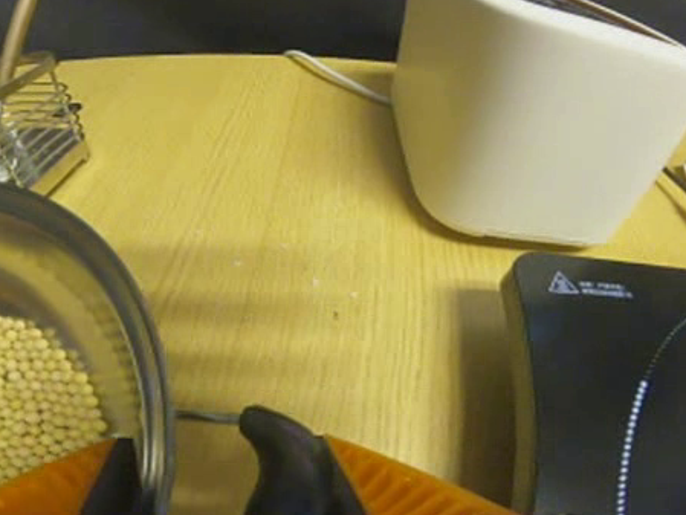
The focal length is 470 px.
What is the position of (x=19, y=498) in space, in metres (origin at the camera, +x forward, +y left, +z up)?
(0.073, 0.071, -0.065)

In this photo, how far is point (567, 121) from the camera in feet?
0.588

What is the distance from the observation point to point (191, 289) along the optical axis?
0.716ft

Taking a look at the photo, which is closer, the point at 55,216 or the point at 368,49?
the point at 55,216

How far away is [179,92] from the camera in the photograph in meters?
0.369

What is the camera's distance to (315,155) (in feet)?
1.018

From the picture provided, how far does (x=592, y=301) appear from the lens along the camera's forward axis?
177 millimetres

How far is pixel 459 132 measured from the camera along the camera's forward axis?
21.9 centimetres

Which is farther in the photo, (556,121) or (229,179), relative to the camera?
(229,179)

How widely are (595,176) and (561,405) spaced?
0.132 meters

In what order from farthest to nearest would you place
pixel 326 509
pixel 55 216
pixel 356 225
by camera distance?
pixel 356 225 > pixel 55 216 > pixel 326 509

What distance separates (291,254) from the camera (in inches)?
9.50

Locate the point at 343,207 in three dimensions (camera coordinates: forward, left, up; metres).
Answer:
(0.273, -0.001, 0.033)

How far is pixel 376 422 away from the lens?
180 mm

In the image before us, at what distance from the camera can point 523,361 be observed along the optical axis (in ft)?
0.531

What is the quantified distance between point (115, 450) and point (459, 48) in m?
0.240

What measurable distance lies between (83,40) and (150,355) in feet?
2.004

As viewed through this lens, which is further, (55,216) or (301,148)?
(301,148)

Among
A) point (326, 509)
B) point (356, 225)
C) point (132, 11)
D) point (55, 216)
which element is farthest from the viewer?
point (132, 11)

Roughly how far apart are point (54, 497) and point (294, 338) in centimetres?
13.6

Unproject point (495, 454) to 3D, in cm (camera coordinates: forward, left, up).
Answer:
(17.4, -7.3, -9.2)

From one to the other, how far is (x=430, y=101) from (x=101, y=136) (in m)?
0.243

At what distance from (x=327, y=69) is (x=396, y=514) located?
0.432 metres
